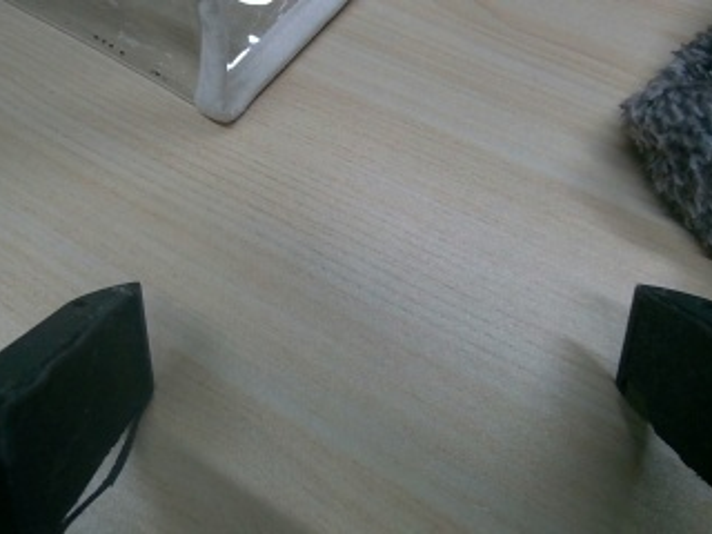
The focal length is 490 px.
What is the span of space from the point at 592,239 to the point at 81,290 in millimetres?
117

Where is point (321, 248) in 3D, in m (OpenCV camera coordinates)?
(-0.008, -0.004, 0.111)

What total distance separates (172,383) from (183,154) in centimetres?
5.9

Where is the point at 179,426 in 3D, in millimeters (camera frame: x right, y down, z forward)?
(-34, 31, 93)

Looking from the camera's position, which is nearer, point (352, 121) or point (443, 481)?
point (443, 481)

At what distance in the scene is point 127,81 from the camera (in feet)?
0.442

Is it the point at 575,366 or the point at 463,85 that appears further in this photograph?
the point at 463,85

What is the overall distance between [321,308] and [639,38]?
127 mm

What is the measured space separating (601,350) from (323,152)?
0.079 meters

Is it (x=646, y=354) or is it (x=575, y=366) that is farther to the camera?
(x=575, y=366)

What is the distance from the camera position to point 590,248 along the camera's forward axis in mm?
113

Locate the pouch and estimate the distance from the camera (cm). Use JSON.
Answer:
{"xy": [236, 67], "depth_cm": 13.8}

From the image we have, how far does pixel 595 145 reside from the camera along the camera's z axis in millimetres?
127

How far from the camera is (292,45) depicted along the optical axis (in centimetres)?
14.2

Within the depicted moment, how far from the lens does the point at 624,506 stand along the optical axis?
0.089 meters

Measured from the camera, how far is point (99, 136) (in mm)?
125

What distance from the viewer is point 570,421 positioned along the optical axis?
95 millimetres

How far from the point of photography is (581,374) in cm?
9.9
